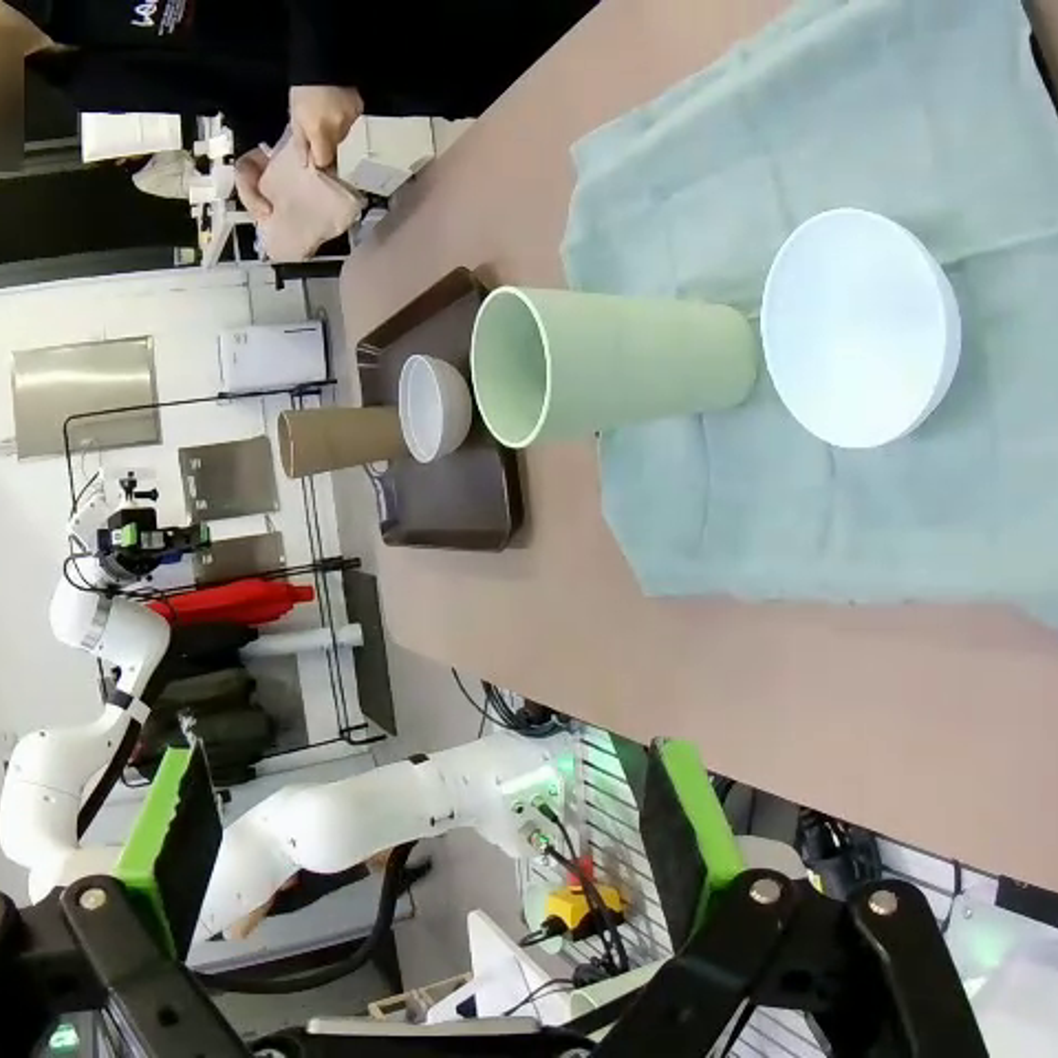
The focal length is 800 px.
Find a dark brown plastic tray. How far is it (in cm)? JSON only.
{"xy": [459, 501], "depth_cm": 90.0}
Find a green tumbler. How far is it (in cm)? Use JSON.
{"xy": [571, 364], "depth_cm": 38.3}
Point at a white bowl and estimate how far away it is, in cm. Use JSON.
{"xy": [860, 318], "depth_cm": 32.1}
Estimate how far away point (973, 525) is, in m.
0.317
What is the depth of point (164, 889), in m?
0.106
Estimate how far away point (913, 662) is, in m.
0.378
